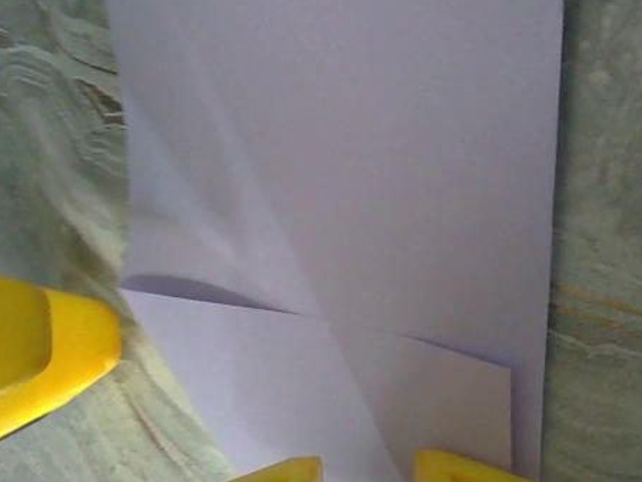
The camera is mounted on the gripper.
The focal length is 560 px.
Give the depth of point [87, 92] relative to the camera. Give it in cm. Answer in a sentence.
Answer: In this image, the depth of point [87, 92] is roughly 14.2 cm.
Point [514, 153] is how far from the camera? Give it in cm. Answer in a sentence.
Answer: Seen from the camera, point [514, 153] lies at a depth of 7.9 cm.
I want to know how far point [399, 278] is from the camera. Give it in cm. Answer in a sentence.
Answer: Point [399, 278] lies at roughly 9.3 cm from the camera.
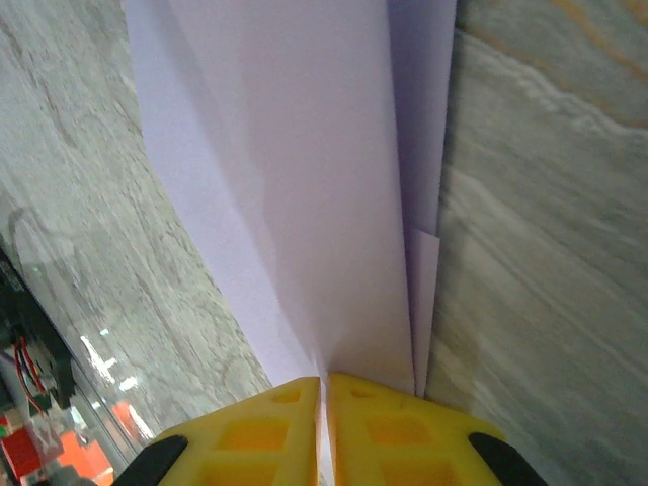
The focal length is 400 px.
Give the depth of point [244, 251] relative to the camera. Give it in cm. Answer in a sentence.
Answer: In this image, the depth of point [244, 251] is roughly 10.0 cm.
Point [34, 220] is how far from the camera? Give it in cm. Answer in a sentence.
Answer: Seen from the camera, point [34, 220] lies at a depth of 23.8 cm.
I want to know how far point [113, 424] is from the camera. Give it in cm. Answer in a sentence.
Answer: Point [113, 424] lies at roughly 25.3 cm from the camera.
